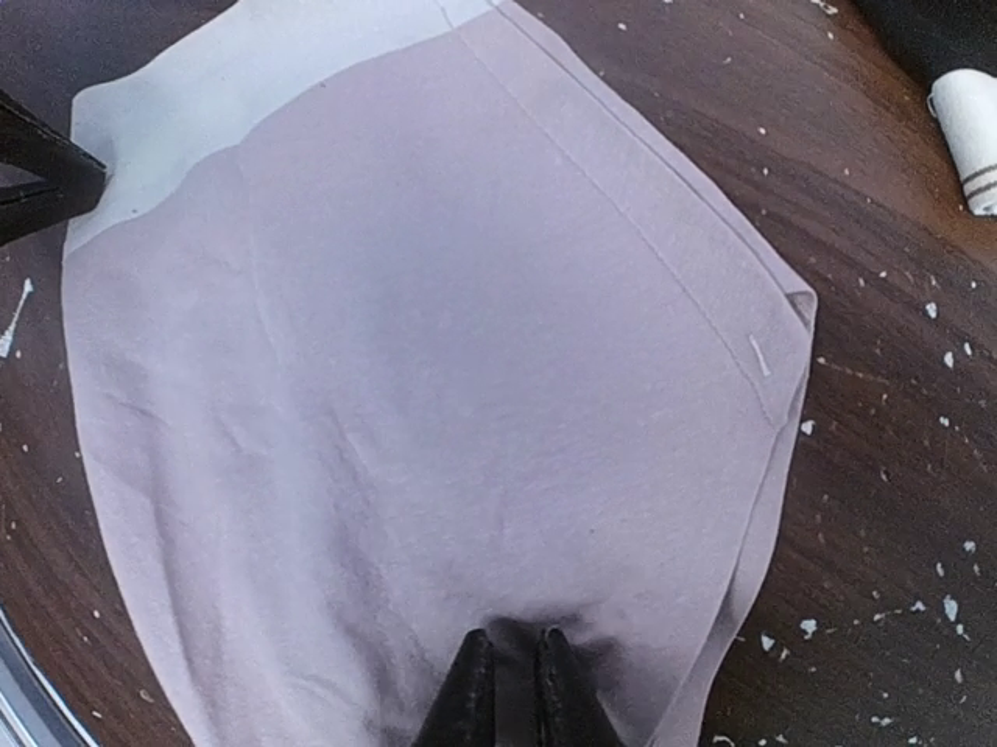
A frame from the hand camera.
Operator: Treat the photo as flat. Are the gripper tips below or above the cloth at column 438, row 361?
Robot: In the photo, the gripper tips are below the cloth at column 438, row 361.
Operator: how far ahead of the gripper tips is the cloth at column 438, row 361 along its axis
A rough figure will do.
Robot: 3 cm.
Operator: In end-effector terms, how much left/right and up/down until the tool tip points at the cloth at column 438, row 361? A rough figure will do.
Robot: Needs 2 cm left and 5 cm up to point at the cloth at column 438, row 361.
